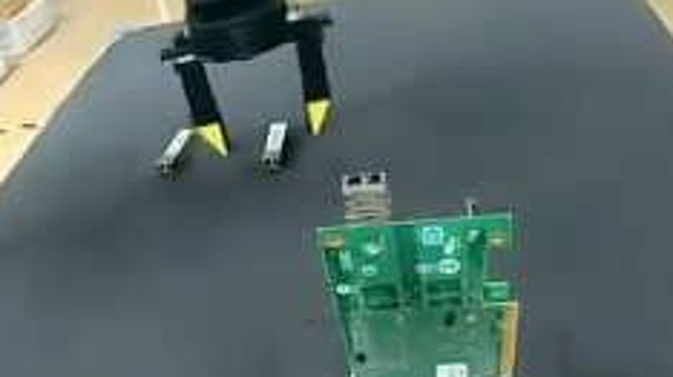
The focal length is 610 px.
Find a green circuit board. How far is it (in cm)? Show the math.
Position in the image: (427, 312)
Endpoints: (341, 319), (516, 307)
Size in pixels = √((516 − 341)² + (319 − 307)²) = 175 px
True size ≈ 6.6 cm
Depth = focal length × true size ÷ size in pixels = 610 × 6.6 ÷ 175 = 23.0 cm
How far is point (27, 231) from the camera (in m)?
0.475
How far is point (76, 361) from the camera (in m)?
0.360
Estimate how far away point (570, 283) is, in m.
0.349
